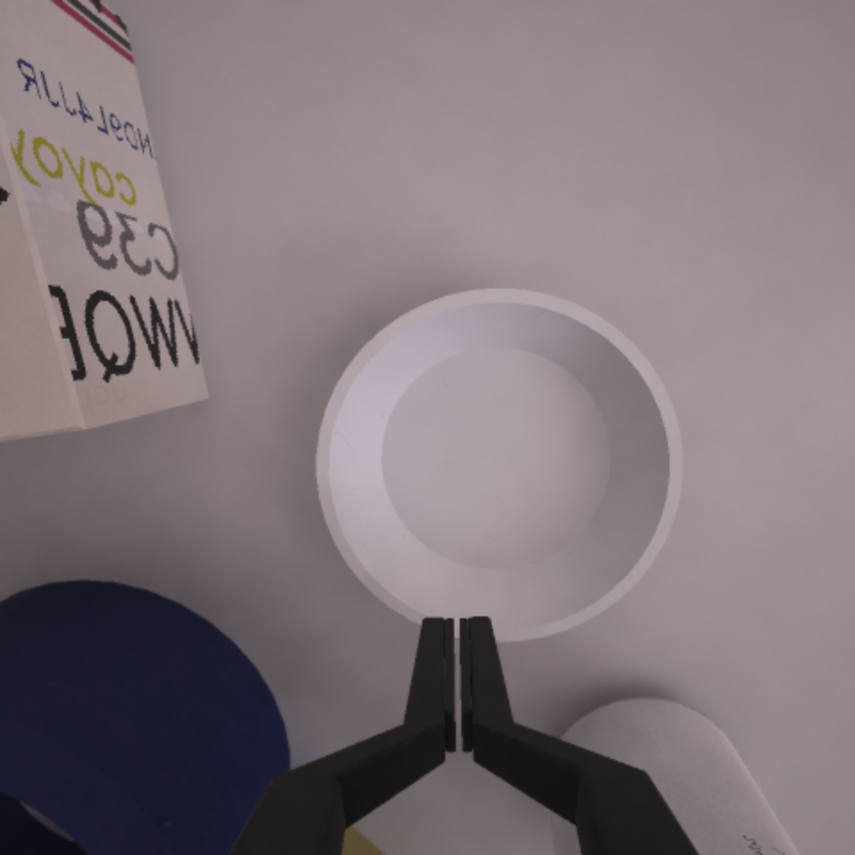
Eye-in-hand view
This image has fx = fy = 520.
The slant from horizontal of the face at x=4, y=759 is 0 degrees.
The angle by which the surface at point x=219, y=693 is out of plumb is 0 degrees.
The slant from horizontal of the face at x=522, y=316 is 54 degrees.
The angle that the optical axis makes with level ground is 78 degrees.
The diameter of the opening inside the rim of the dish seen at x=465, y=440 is 7.7cm.
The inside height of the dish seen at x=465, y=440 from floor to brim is 1.3cm.
